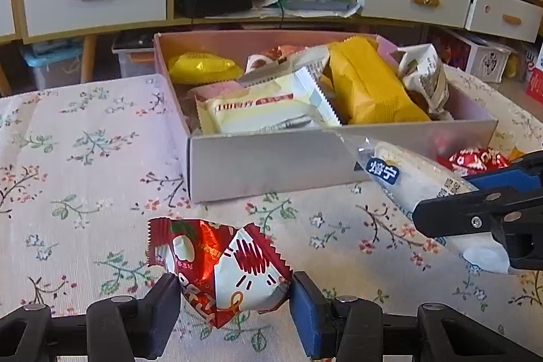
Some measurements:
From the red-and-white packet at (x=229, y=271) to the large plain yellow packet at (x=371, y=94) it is 0.19 metres.
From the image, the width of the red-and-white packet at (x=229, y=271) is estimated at 0.04 metres.
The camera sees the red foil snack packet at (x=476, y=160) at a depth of 0.25 metres.
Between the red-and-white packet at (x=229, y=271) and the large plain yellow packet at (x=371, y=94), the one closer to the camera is the red-and-white packet.
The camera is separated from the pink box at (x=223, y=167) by 0.23 metres.
